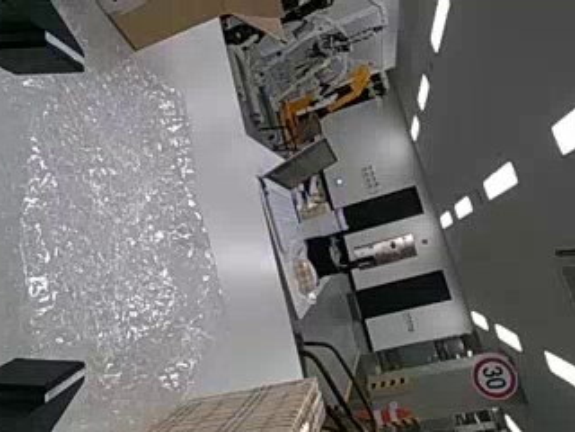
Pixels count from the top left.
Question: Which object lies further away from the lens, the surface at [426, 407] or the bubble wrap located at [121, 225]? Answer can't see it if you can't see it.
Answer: The surface at [426, 407].

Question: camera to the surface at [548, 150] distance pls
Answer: About 3.68 m.

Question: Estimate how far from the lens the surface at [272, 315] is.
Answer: About 0.58 m.

